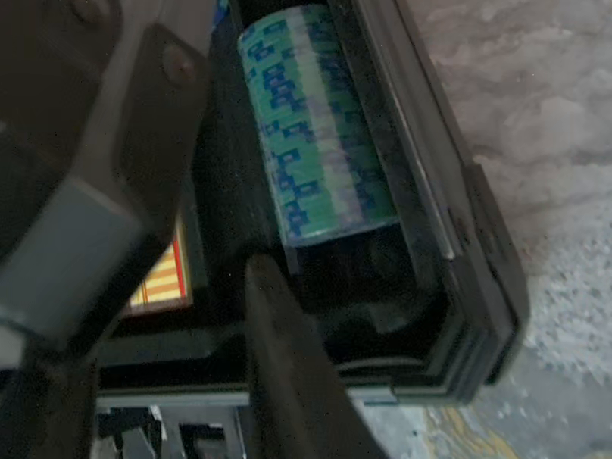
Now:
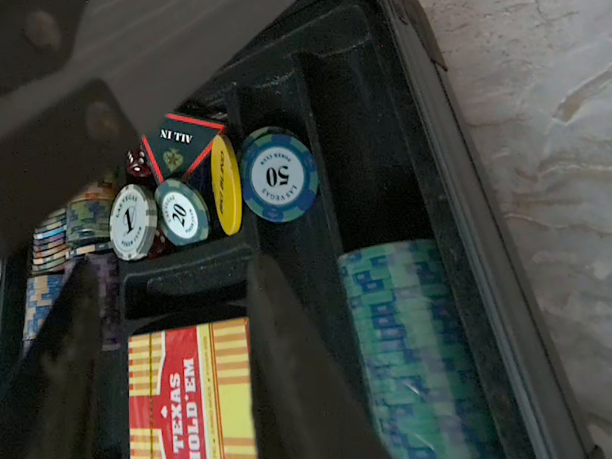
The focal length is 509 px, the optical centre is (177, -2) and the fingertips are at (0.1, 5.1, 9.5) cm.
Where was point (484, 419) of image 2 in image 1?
[368, 150]
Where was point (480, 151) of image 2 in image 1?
out of view
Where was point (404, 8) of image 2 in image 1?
out of view
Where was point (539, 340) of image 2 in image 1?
[430, 92]
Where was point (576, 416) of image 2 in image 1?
[462, 149]
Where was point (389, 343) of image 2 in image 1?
[279, 100]
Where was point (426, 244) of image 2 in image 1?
[317, 8]
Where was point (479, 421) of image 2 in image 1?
[363, 152]
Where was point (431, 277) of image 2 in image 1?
[321, 36]
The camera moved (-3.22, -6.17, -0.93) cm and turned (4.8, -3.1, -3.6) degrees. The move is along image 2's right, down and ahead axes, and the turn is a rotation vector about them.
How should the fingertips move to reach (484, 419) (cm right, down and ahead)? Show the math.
Match in image 1: (368, 150)
Lens distortion: small, but non-square pixels can throw off triangulation
Estimated depth ≈ 15.4 cm
Right of the camera ≈ 9.4 cm
Down from the camera ≈ 11.9 cm
From the fingertips = (right, down, depth) − fingertips = (9.4, 11.9, 15.4) − (0.1, 5.1, 9.5) = (9.3, 6.8, 5.9) cm
Between the fingers? no
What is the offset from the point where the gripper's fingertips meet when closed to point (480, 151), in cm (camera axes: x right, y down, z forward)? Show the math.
Match in image 1: out of view, so can't triangulate
Estimated depth ≈ 21.4 cm
Right of the camera ≈ 12.8 cm
Down from the camera ≈ 6.0 cm
From the fingertips = (right, down, depth) − fingertips = (12.8, 6.0, 21.4) − (0.1, 5.1, 9.5) = (12.7, 0.9, 11.9) cm
Between the fingers? no
